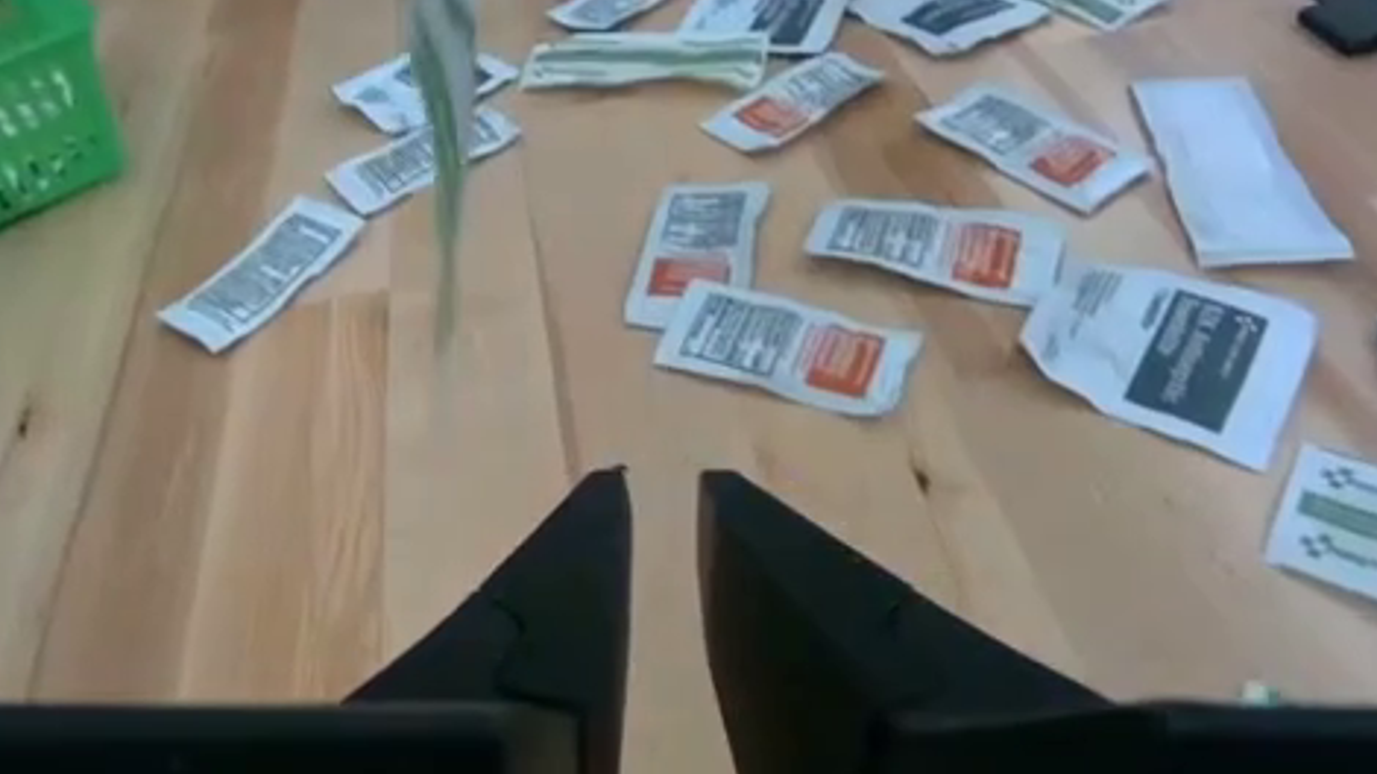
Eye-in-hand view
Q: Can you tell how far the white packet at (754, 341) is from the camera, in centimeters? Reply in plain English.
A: The white packet at (754, 341) sits 24.4 centimeters from the camera.
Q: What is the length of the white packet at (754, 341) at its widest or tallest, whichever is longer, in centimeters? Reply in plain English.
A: The real-world length of the white packet at (754, 341) comes to approximately 6.0 centimeters.
